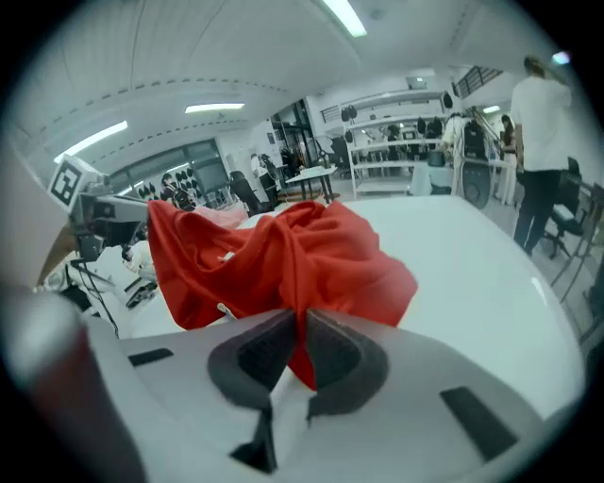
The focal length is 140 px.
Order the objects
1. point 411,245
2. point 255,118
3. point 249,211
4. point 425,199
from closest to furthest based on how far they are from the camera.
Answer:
point 411,245, point 425,199, point 249,211, point 255,118

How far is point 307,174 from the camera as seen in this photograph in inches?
76.78

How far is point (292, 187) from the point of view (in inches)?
194.14

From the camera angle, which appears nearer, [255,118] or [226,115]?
[226,115]

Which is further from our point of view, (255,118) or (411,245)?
(255,118)

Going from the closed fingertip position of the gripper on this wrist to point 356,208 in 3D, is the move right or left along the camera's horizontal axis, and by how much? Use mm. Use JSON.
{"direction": "right", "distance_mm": 177}

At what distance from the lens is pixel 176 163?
9.399 ft

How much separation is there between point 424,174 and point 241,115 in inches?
179.08

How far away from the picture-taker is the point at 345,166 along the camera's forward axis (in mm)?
3519

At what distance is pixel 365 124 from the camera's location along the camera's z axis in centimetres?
207.2

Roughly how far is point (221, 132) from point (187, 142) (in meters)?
1.05

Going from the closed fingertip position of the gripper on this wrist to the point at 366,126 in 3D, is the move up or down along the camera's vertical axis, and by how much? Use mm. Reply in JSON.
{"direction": "up", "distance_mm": 2281}

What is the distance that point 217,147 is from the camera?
142.16 inches

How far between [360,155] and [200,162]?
4.45m

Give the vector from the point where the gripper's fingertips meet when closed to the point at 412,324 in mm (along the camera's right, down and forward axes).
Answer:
(126, 39, 7)

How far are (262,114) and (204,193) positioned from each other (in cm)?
292.9

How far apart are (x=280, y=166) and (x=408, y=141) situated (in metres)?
4.43

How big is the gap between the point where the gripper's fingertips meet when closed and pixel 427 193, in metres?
2.12

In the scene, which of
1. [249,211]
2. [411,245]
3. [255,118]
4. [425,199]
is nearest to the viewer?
[411,245]

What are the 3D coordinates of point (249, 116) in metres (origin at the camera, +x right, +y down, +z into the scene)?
(-1.499, -3.601, 3.302)

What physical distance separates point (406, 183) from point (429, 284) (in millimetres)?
3285

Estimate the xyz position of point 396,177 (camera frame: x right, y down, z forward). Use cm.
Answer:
(233.7, -147.6, 292.2)

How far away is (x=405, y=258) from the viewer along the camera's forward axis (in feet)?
0.64

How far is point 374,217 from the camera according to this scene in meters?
0.34

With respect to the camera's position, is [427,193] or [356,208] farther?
[427,193]

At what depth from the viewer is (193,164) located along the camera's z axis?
322.7 centimetres

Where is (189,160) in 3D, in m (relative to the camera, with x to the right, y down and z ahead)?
(-3.128, -2.187, 3.103)
